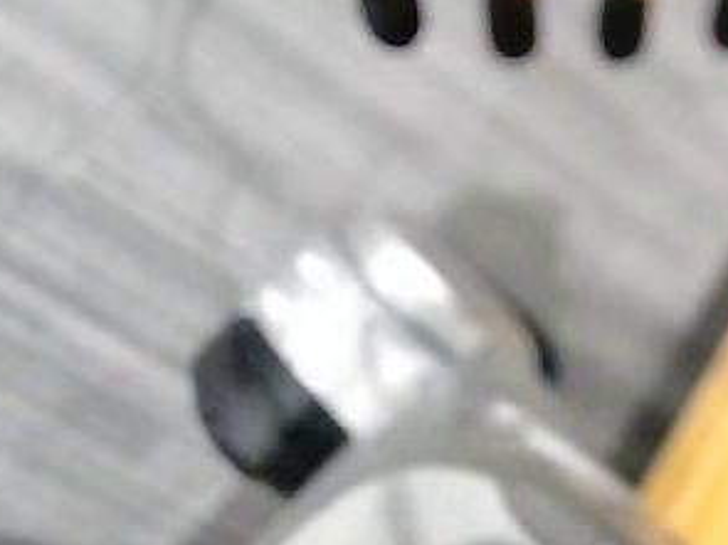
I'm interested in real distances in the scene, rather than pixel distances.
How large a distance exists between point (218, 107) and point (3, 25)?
0.480ft

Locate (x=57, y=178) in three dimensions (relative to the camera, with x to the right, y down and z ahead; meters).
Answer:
(-0.203, -0.068, 0.573)

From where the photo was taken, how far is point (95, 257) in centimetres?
57.5

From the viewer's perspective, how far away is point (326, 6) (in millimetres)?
567

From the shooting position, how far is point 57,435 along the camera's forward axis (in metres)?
0.578

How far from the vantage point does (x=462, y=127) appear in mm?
573

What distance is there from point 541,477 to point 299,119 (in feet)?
1.379

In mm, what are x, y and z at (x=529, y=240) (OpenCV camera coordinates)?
(130, -25, 578)

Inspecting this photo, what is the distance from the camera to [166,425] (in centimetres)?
57.8

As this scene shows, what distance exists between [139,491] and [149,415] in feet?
0.168

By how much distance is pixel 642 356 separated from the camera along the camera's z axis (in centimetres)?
58.9

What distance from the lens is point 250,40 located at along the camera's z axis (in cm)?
56.7

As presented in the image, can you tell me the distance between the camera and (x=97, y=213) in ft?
1.882

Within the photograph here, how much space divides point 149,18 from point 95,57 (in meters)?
0.045

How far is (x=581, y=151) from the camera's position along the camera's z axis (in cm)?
58.0

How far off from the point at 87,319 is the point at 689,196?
18.30 inches

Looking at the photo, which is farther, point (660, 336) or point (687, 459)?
point (660, 336)

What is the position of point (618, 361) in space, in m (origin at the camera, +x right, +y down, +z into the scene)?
(0.205, 0.073, 0.588)

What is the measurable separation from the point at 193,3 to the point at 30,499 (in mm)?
354

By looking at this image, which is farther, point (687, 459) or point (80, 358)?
point (80, 358)
